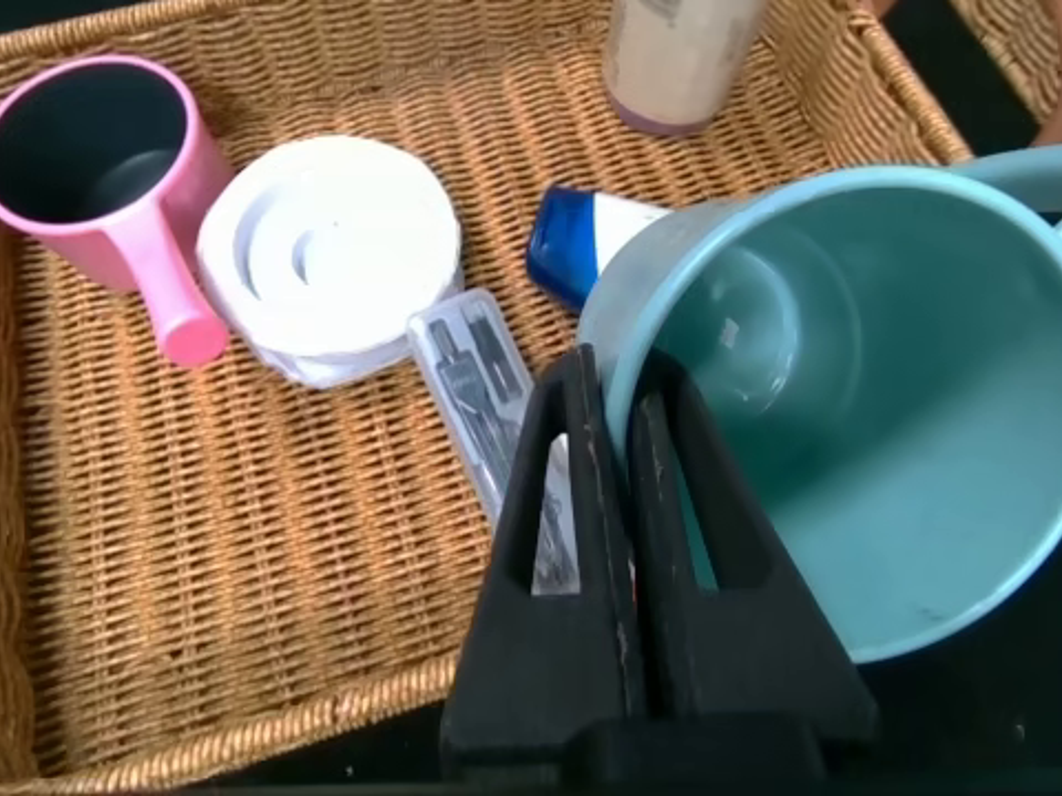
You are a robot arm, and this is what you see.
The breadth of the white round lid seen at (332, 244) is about 10cm.
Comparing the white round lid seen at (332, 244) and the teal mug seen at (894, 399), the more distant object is the white round lid.
